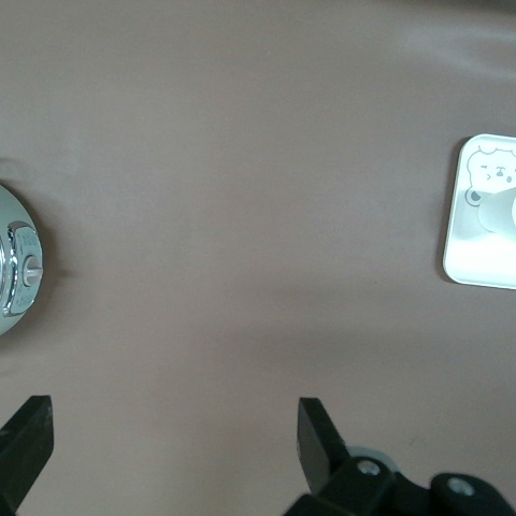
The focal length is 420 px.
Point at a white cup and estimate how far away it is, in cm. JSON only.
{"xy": [510, 212], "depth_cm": 54.2}
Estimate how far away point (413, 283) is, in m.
0.627
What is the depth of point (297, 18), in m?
0.597
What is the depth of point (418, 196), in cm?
61.8
